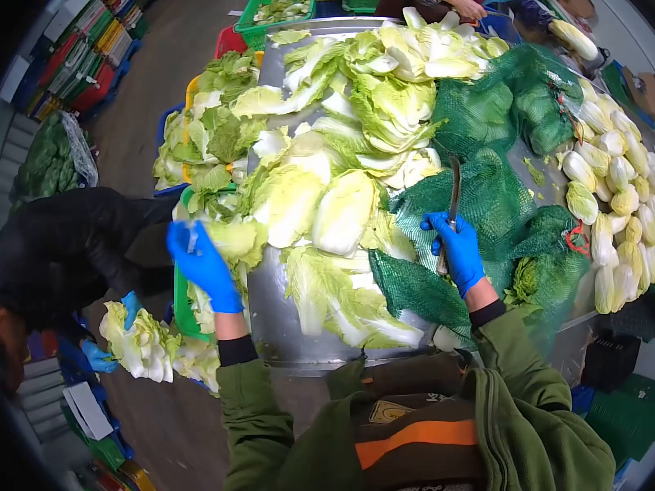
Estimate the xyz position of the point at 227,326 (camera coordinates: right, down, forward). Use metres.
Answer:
(-0.152, 0.122, 0.345)

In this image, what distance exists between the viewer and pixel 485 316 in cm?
33.3

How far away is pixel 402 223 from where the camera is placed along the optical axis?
0.58 meters

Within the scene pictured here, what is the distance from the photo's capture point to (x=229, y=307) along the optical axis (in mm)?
343

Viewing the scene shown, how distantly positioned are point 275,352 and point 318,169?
481 millimetres

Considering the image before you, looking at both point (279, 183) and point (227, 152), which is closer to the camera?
point (279, 183)

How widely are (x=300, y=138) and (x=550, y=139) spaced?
0.73 metres

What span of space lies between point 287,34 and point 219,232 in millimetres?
725

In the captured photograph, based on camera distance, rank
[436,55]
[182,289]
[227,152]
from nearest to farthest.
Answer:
[436,55], [227,152], [182,289]

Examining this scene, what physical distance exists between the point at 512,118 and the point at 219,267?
34.11 inches

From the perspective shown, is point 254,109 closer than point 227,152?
Yes

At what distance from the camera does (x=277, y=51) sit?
64.6 cm

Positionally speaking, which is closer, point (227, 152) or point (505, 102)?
point (505, 102)

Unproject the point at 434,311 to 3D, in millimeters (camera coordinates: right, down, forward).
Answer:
(239, 152, 515)

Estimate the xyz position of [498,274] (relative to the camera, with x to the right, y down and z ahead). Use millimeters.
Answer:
(432, 79, 528)

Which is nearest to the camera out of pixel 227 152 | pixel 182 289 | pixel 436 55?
pixel 436 55

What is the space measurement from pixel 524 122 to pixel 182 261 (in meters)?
0.94

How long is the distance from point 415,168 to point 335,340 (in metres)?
0.47

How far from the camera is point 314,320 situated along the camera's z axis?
1.818 feet

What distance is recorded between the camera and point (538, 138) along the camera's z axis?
1.660 ft

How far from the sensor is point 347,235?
0.51 m

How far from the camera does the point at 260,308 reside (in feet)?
1.99

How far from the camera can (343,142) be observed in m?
0.57
